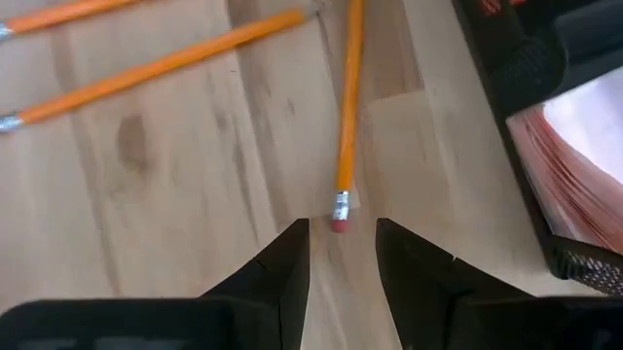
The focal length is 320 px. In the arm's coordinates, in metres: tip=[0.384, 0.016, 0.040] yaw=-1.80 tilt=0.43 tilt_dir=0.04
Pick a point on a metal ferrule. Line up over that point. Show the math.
Metal ferrule: pixel (343, 199)
Where the gripper would land: (350, 218)
Gap right in the picture ≈ -0.004 m
Gap up in the picture ≈ 0.008 m
Picture right, in the arm's axes = (cos(yaw), sin(yaw)) = (cos(-1.80), sin(-1.80)) = (-0.227, -0.974)
Picture up, in the arm's axes = (-sin(yaw), cos(yaw)) = (0.974, -0.227)
Move = gap right × picture right + gap up × picture up = -0.004 × (-0.227, -0.974) + 0.008 × (0.974, -0.227) = (0.009, 0.002) m
New position = tip + move = (0.384, 0.016) + (0.009, 0.002) = (0.393, 0.018) m
Distance to move = √(0.009² + 0.002²) = 0.009 m
Lined up already (within 0.02 m)? 0.009 < 0.02, so yes
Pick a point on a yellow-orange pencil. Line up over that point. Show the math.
Yellow-orange pencil: pixel (355, 28)
Where the gripper would land: (350, 218)
Gap right in the picture ≈ 0.003 m
Gap up in the picture ≈ 0.092 m
Picture right, in the arm's axes = (cos(yaw), sin(yaw)) = (cos(-1.80), sin(-1.80)) = (-0.227, -0.974)
Picture up, in the arm's axes = (-sin(yaw), cos(yaw)) = (0.974, -0.227)
Move = gap right × picture right + gap up × picture up = 0.003 × (-0.227, -0.974) + 0.092 × (0.974, -0.227) = (0.089, -0.024) m
New position = tip + move = (0.384, 0.016) + (0.089, -0.024) = (0.473, -0.008) m
Distance to move = √(0.089² + (-0.024)²) = 0.092 m
Lined up already (within 0.02 m)? 0.092 ≥ 0.02, so no
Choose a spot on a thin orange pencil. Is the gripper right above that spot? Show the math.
Thin orange pencil: pixel (29, 20)
Where the gripper would land: (350, 218)
Gap right in the picture ≈ -0.169 m
Gap up in the picture ≈ 0.102 m
Picture right, in the arm's axes = (cos(yaw), sin(yaw)) = (cos(-1.80), sin(-1.80)) = (-0.227, -0.974)
Picture up, in the arm's axes = (-sin(yaw), cos(yaw)) = (0.974, -0.227)
Move = gap right × picture right + gap up × picture up = -0.169 × (-0.227, -0.974) + 0.102 × (0.974, -0.227) = (0.138, 0.141) m
New position = tip + move = (0.384, 0.016) + (0.138, 0.141) = (0.522, 0.157) m
Distance to move = √(0.138² + 0.141²) = 0.197 m
Lined up (within 0.02 m)? 0.197 ≥ 0.02, so no
